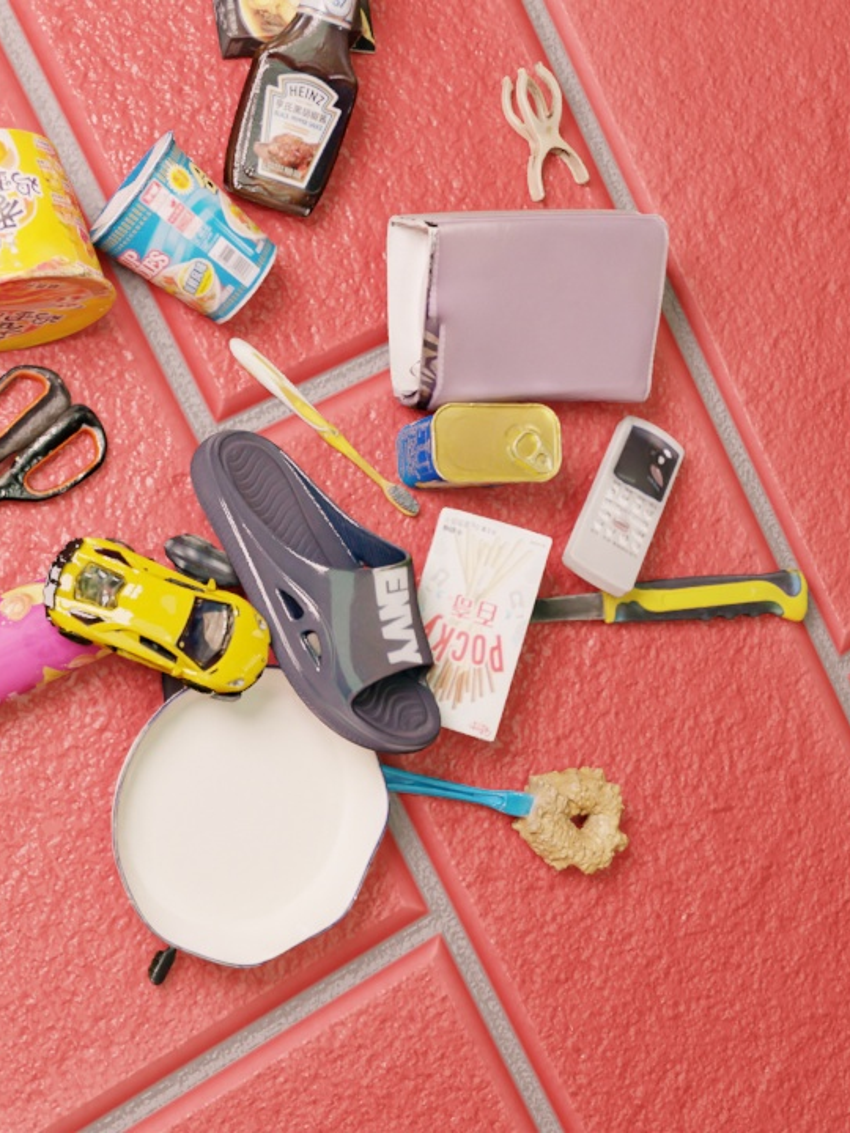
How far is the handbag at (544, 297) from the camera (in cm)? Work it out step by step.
Opposite edges: (387, 311), (660, 311)
Physical span parallel to the image plane: about 20.5 cm
Apparent span = 660 - 387 = 273 px
Focal length: about 1440 px
Distance = focal length * physical span / apparent span = 1440 * 20.5 / 273 = 108.1 cm
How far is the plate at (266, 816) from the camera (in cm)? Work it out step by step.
Opposite edges: (266, 669), (264, 963)
Physical span parallel to the image plane: about 20.3 cm
Apparent span = sqrt((266 - 264)^2 + (963 - 669)^2) = 294 px
Distance = focal length * physical span / apparent span = 1440 * 20.3 / 294 = 99.4 cm
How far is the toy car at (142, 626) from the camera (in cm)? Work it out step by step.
Opposite edges: (49, 570), (268, 662)
Physical span parallel to the image plane: about 15.5 cm
Apparent span = sqrt((268 - 49)^2 + (662 - 570)^2) = 238 px
Distance = focal length * physical span / apparent span = 1440 * 15.5 / 238 = 93.8 cm
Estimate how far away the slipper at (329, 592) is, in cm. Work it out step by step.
Opposite edges: (253, 433), (410, 753)
Physical span parallel to the image plane: about 24.6 cm
Apparent span = sqrt((410 - 253)^2 + (753 - 433)^2) = 356 px
Distance = focal length * physical span / apparent span = 1440 * 24.6 / 356 = 99.5 cm
